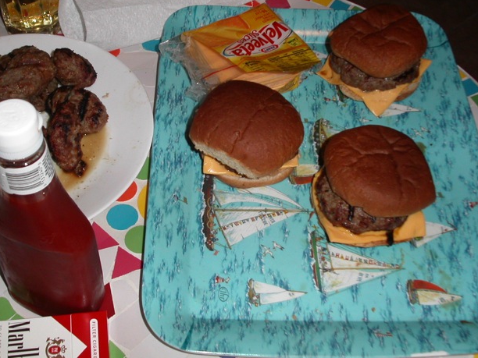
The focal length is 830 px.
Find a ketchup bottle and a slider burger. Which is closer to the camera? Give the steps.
Ketchup bottle: pixel (39, 221), depth ≈ 57.9 cm
Slider burger: pixel (372, 187), depth ≈ 73.3 cm
Comparison: 57.9 < 73.3
Closer to the camera: ketchup bottle
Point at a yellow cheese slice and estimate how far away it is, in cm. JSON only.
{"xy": [373, 96], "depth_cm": 83.7}
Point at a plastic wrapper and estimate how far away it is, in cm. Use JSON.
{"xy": [243, 52], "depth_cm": 84.3}
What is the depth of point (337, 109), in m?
0.841
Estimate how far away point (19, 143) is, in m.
0.513
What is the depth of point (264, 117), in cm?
76.7
